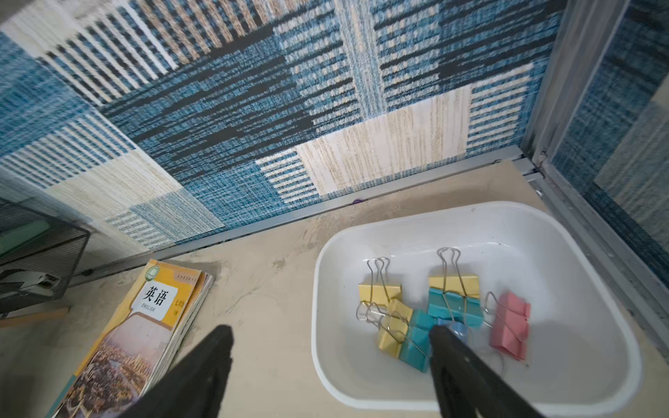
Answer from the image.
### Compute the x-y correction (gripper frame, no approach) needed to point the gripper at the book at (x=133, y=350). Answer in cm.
Left 31.0 centimetres; down 26.2 centimetres

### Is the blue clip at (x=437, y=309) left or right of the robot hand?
Right

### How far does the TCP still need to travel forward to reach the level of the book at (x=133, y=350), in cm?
16.9 centimetres

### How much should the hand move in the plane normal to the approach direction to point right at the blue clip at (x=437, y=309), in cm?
Right 11.6 centimetres; down 12.3 centimetres

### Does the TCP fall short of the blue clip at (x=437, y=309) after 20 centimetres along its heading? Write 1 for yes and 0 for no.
0

